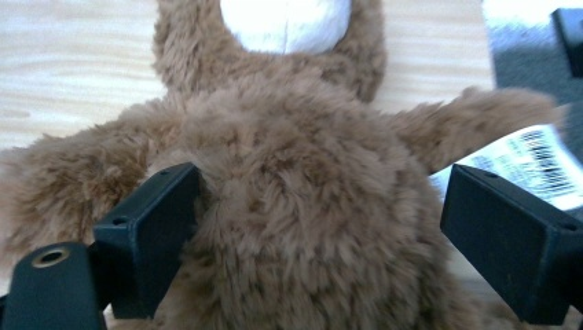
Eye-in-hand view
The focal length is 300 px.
Under 2.9 cm from the camera, the spot at [510, 202]? (yes/no) No
Is the spot at [124, 257] or the spot at [91, 68] the nearer one? The spot at [124, 257]
what depth is the spot at [173, 248] at
Roughly is fine. 8 cm
Find the difference in distance from the camera, the spot at [439, 88] versus the spot at [117, 223]. Roughly is fine. 17 cm
Distance of the spot at [156, 200] from the lens? Roughly is fine. 7 cm
I'd like to know the distance between the spot at [91, 68] and the spot at [510, 202]. Roughly is fine. 35 cm
